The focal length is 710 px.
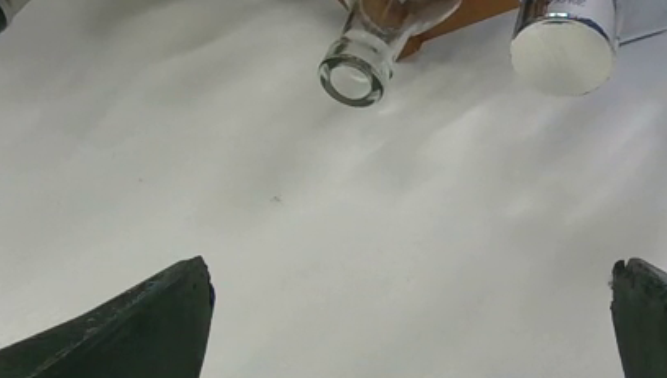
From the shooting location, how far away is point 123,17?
0.417 m

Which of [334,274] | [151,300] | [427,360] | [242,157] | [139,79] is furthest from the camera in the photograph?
[139,79]

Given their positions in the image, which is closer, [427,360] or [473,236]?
[427,360]

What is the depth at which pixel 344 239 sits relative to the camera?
0.336 meters

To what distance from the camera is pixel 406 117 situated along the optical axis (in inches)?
15.08

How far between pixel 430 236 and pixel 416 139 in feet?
0.197

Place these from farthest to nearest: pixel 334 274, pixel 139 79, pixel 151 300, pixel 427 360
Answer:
1. pixel 139 79
2. pixel 334 274
3. pixel 427 360
4. pixel 151 300

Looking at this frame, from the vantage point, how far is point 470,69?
407 millimetres

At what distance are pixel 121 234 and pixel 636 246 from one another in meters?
0.247

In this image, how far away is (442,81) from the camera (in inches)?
15.77

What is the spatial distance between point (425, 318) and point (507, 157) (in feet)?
0.350

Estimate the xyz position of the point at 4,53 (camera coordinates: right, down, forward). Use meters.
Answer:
(-0.172, -0.072, 0.395)

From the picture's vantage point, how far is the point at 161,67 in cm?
39.4

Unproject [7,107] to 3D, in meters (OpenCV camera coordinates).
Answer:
(-0.161, -0.041, 0.374)

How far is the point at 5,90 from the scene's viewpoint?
1.246ft

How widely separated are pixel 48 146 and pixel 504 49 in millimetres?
255

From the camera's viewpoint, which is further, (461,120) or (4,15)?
(461,120)

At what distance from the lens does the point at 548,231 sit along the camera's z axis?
343 millimetres

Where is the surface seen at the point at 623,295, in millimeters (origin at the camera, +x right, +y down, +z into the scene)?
(58, 21, 136)

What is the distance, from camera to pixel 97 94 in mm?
382

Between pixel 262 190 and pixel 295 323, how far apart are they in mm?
72

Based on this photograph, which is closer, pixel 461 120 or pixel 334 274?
pixel 334 274

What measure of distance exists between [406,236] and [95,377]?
247 mm
